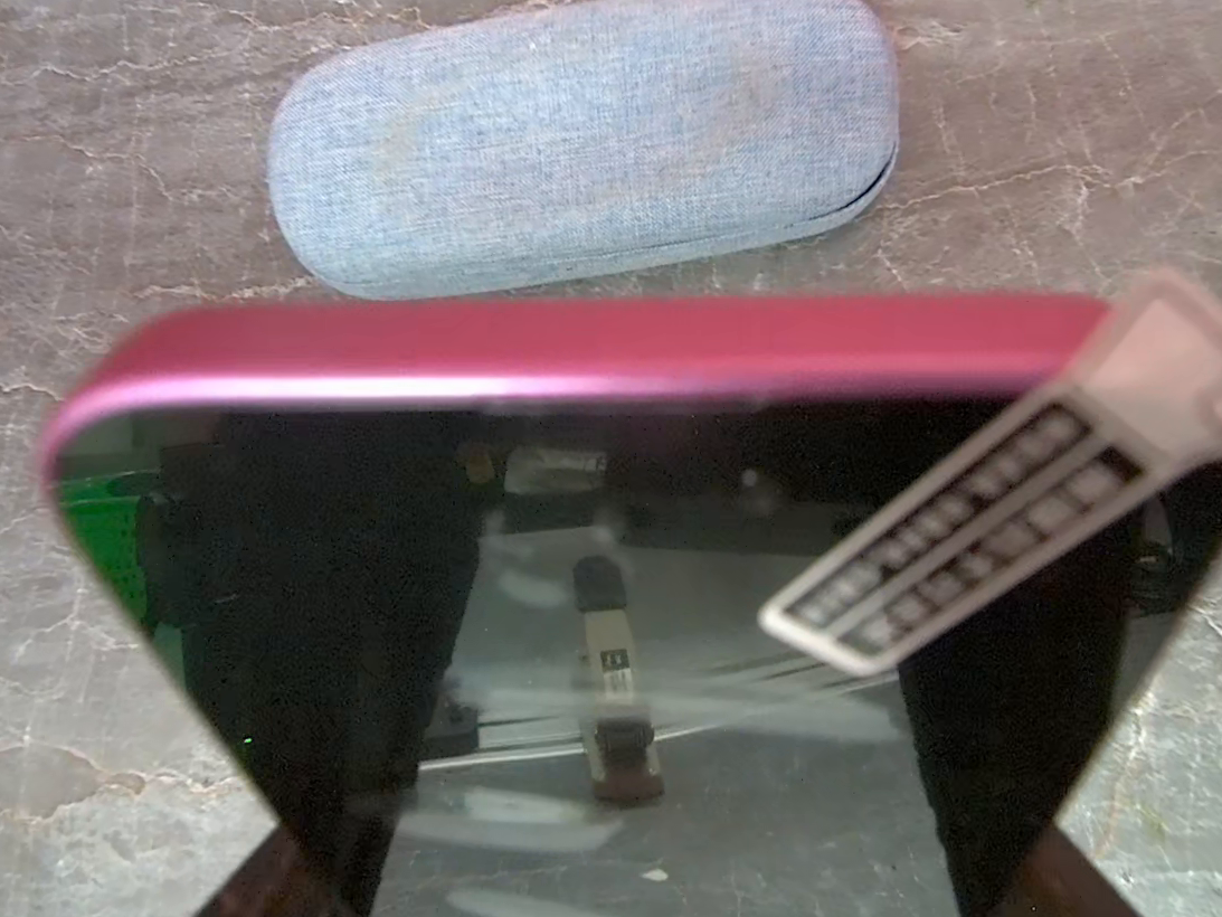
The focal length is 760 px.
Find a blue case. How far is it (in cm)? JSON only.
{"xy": [633, 131], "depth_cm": 18.5}
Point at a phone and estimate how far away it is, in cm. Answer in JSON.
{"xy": [505, 783], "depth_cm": 6.7}
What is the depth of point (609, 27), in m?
0.18
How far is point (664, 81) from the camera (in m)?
0.18
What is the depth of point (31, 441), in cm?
22.1
